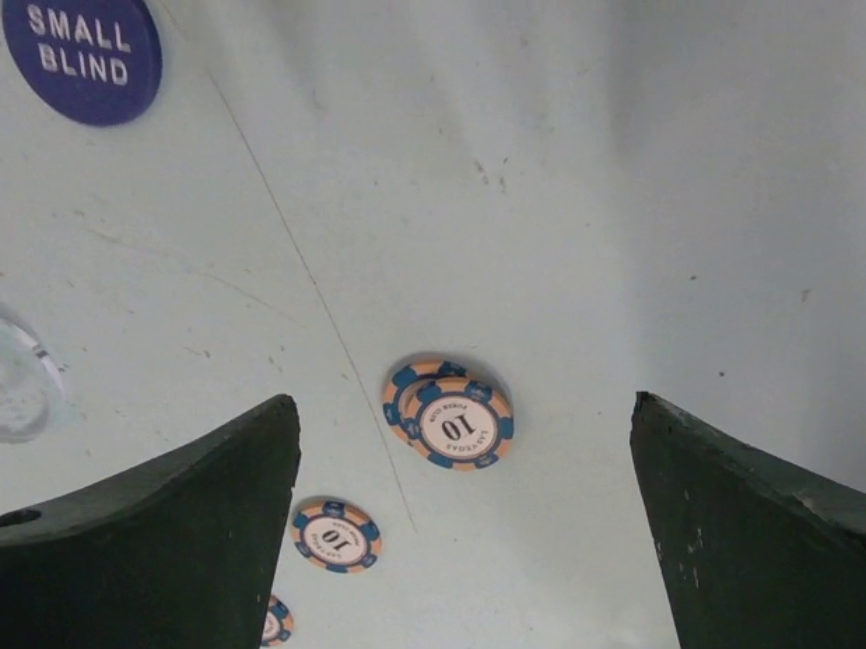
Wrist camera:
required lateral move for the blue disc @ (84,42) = Left
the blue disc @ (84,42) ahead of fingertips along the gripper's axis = 9.9cm
